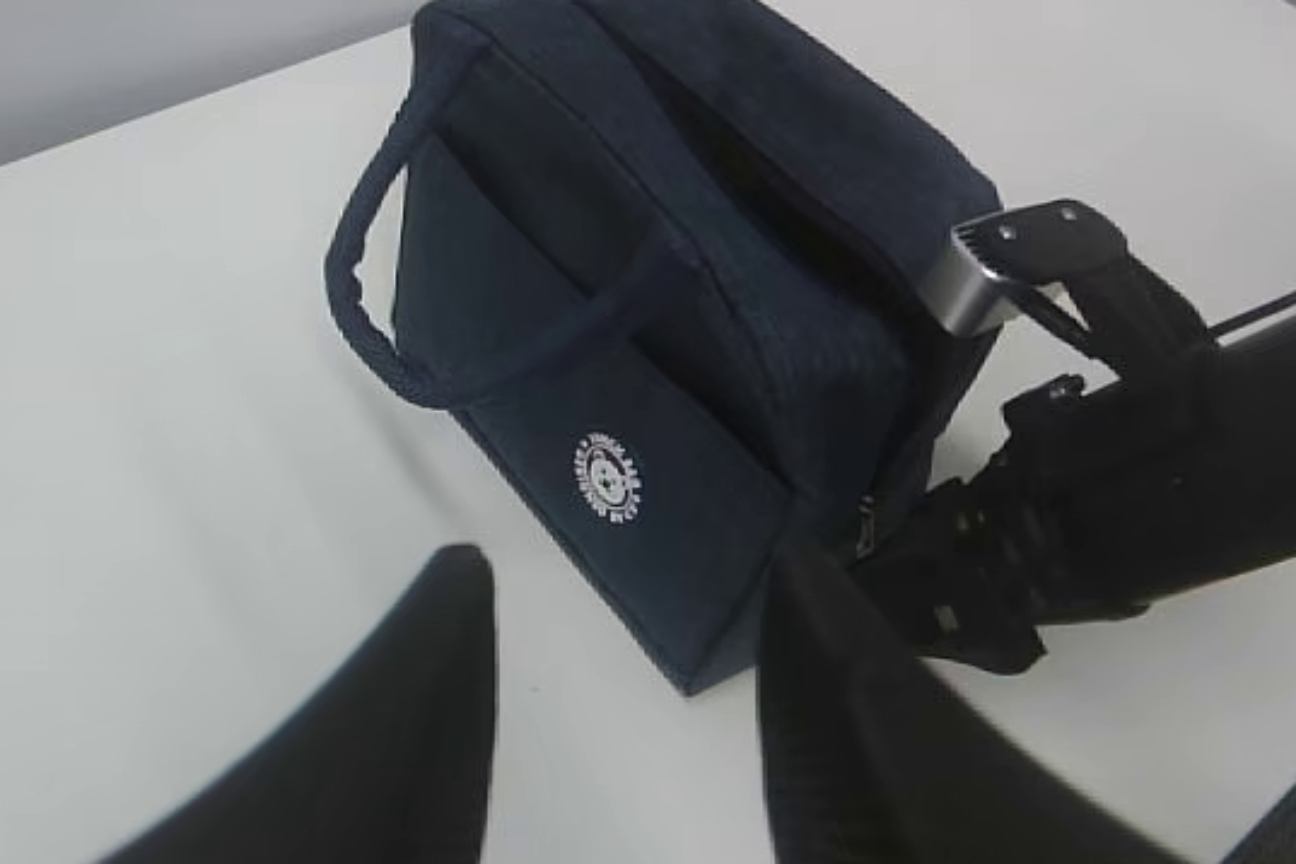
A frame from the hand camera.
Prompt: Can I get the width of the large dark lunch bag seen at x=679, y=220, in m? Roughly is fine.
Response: 0.23 m

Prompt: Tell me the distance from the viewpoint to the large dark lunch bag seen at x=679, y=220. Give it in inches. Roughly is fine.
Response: 13 in

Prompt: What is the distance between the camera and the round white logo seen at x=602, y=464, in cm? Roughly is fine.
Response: 42 cm

